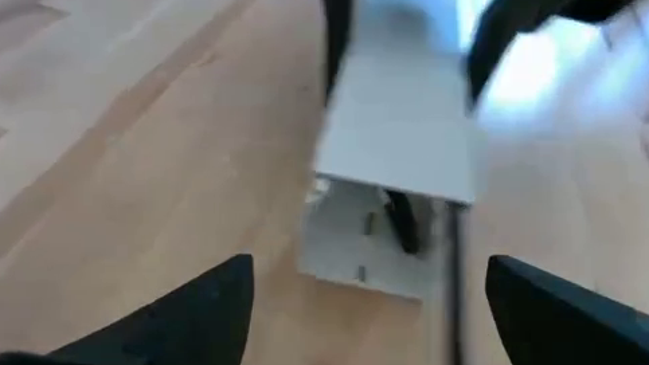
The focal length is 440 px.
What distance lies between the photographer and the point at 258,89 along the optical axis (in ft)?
0.804

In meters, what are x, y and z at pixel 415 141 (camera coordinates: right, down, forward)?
(0.033, -0.014, 0.157)

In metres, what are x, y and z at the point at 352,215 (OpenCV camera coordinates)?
(0.012, 0.015, 0.190)

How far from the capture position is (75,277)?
152 mm

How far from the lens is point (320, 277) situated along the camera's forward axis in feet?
0.552

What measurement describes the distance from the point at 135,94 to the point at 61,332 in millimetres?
129

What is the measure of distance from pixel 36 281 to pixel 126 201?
44mm

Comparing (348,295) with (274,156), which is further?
(274,156)

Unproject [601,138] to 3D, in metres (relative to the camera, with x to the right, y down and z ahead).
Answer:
(0.169, -0.027, 0.267)

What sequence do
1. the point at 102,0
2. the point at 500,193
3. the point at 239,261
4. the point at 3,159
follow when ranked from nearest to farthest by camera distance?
the point at 239,261
the point at 3,159
the point at 500,193
the point at 102,0

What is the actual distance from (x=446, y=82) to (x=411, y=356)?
10.9 cm

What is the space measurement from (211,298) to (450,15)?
0.191m

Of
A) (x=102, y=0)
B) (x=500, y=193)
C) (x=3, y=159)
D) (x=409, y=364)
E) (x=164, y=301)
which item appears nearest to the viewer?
(x=164, y=301)

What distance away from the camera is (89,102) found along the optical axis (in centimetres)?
21.5

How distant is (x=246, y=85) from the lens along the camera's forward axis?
246mm

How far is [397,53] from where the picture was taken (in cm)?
19.2

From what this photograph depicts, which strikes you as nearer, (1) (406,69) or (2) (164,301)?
(2) (164,301)

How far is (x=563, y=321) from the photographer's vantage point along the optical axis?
71 millimetres

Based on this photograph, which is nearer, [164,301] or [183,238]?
[164,301]

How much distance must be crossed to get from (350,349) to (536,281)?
84 mm

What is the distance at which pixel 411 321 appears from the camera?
0.532ft

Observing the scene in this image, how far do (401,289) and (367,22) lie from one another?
121mm

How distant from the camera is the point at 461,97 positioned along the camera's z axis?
0.176 m
